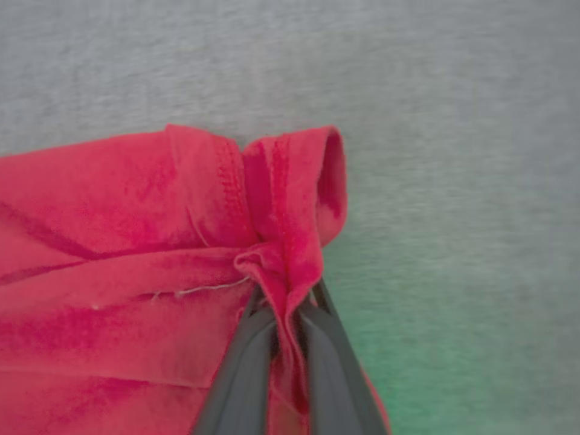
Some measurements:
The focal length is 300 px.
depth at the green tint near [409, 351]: 11.3 centimeters
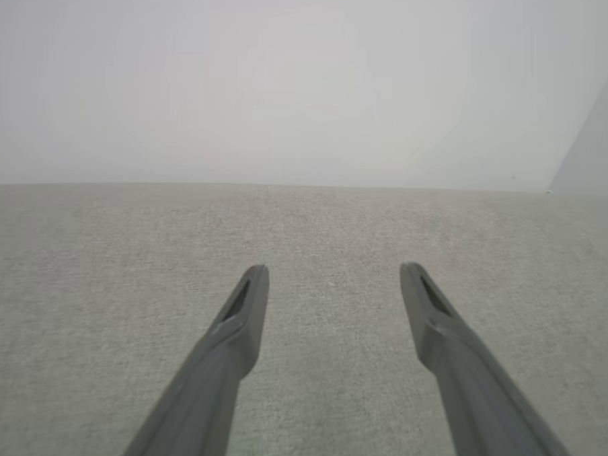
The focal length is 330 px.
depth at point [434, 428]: 15.3 centimeters
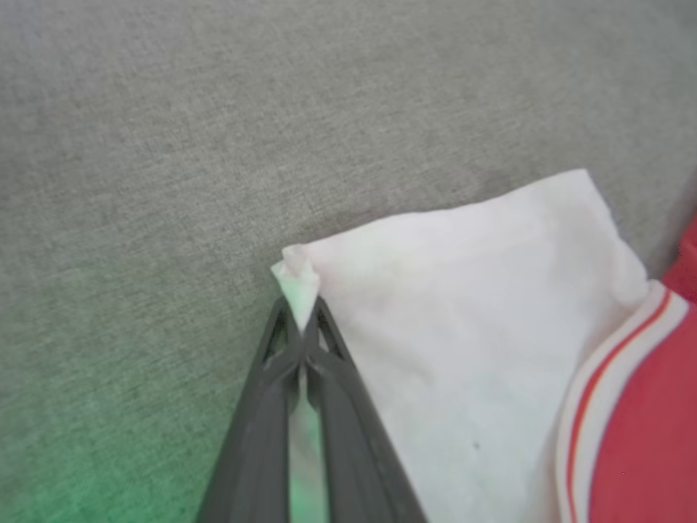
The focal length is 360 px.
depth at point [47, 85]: 11.1 centimeters
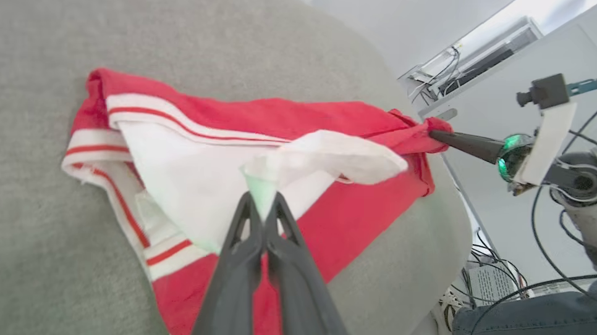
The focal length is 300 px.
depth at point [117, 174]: 15.8 centimeters
